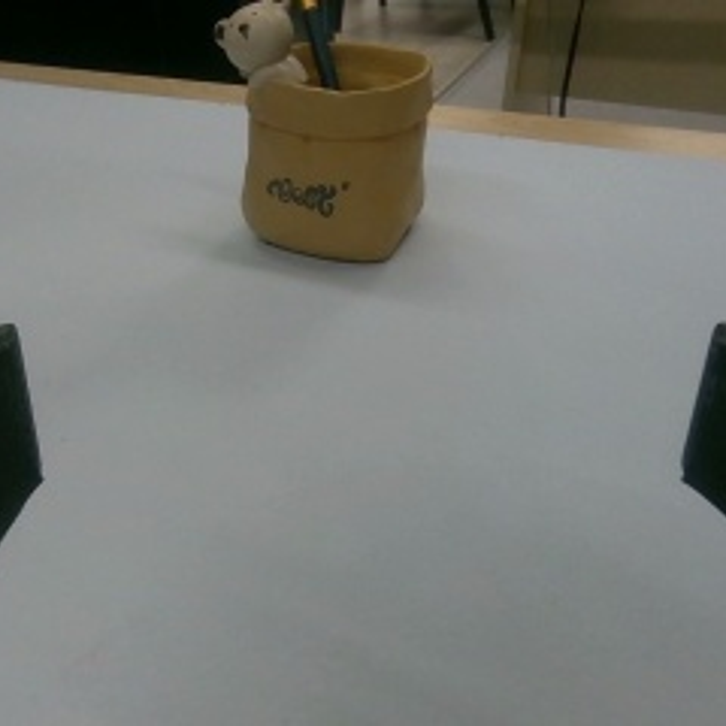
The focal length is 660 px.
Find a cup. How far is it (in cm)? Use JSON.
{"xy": [334, 179], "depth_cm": 27.2}
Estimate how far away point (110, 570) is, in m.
0.181
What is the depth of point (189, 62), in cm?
147.3
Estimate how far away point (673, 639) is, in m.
0.155
